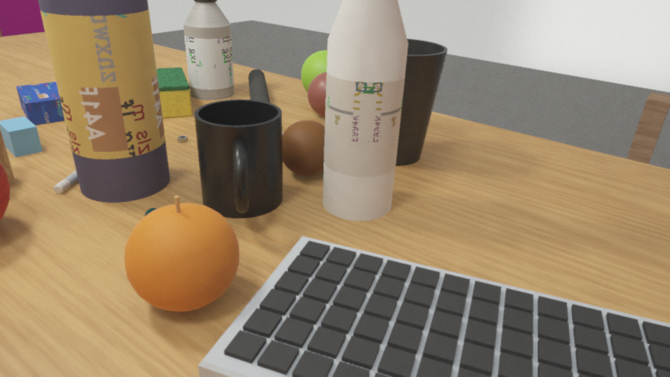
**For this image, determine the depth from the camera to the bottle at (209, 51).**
25.4in

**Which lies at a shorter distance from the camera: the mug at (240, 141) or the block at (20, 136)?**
the mug

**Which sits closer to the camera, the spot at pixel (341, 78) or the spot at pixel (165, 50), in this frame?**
the spot at pixel (341, 78)

